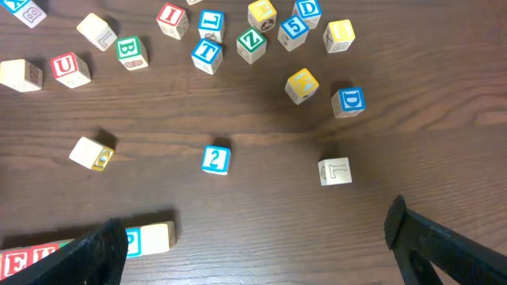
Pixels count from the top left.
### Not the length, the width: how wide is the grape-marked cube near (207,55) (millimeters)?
37 millimeters

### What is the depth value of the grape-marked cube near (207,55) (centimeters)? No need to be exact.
33 centimeters

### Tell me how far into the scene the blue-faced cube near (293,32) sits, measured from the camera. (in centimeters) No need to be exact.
34 centimeters

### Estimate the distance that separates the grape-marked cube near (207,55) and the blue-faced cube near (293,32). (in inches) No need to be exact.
5 inches

